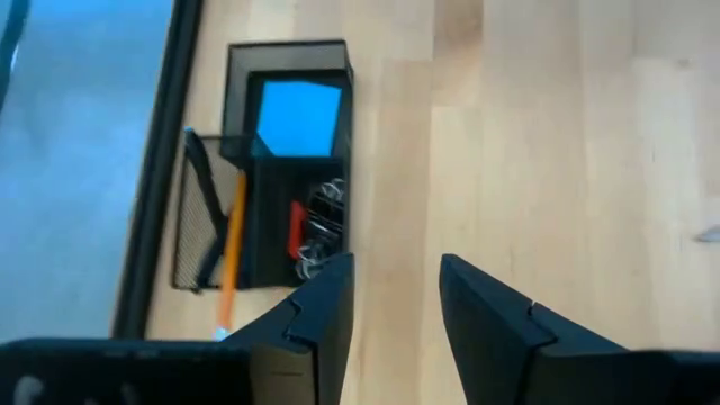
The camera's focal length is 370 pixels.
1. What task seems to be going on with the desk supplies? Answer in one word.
Organizing
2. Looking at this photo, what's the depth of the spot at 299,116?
The camera is 334 mm from the spot at 299,116.
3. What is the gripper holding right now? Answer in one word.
Nothing
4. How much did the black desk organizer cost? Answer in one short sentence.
I can't tell its price from the photo.
